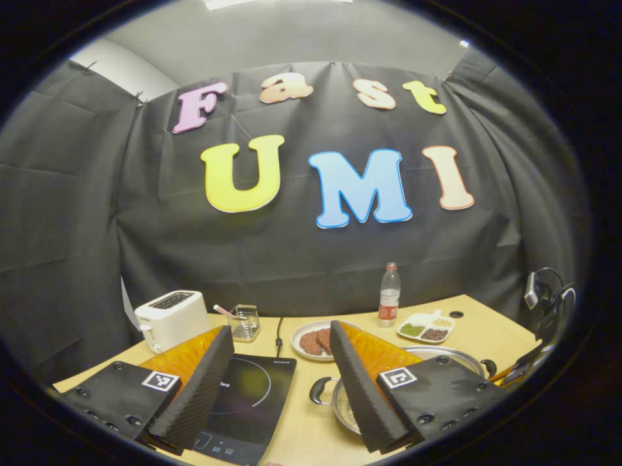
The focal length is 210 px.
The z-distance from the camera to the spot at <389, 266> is 60.0 cm.
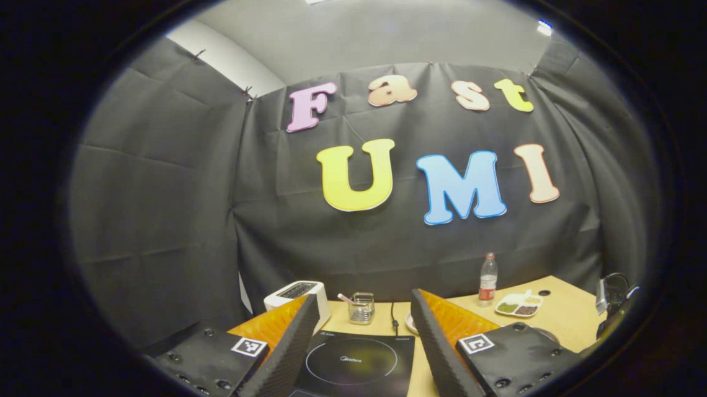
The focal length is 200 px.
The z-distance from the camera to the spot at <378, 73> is 98.2 cm.
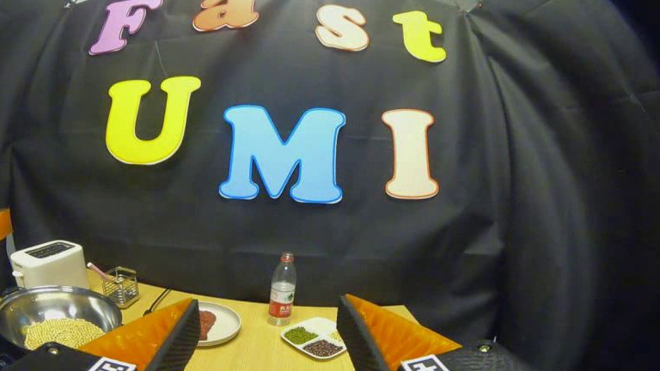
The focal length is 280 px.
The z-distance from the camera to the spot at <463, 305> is 72.0 cm.
